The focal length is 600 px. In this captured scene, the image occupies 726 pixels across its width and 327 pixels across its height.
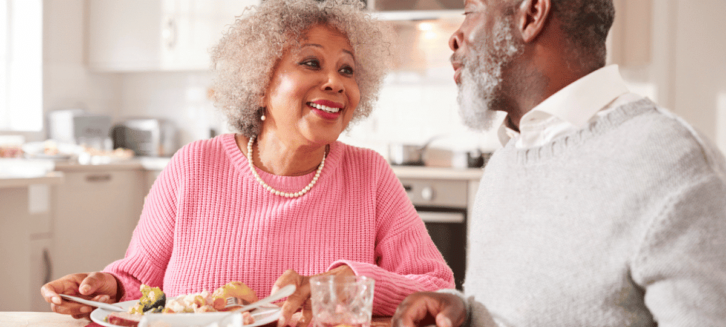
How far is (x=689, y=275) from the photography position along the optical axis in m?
0.56

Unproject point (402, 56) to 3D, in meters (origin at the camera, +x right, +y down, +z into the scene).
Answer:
(0.23, -0.61, 3.44)

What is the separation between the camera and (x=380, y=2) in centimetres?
315

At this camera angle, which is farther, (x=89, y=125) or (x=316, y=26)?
(x=89, y=125)

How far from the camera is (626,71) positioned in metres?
3.09

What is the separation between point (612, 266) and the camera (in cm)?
62

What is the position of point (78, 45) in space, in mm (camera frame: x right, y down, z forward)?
(-1821, -758, 3863)

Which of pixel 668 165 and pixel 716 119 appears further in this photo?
pixel 716 119

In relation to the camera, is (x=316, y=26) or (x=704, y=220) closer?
(x=704, y=220)

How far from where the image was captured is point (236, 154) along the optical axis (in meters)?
1.34

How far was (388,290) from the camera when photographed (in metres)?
1.00

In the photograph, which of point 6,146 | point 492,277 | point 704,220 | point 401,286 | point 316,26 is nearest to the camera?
point 704,220

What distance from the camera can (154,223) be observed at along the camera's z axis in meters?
1.26

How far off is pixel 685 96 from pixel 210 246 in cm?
235

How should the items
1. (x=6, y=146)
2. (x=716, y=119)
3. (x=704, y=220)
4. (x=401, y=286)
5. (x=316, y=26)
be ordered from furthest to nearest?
1. (x=6, y=146)
2. (x=716, y=119)
3. (x=316, y=26)
4. (x=401, y=286)
5. (x=704, y=220)

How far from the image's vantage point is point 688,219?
57 centimetres

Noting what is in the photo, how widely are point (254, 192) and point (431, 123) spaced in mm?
2335

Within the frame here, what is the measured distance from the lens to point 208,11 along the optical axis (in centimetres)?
355

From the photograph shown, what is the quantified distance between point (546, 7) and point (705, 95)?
2.29 metres

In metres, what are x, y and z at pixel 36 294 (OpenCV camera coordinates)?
(-1.46, 0.59, 2.70)

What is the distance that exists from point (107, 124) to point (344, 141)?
150 centimetres

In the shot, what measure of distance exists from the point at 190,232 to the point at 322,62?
17.7 inches

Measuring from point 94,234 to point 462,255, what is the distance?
1946mm
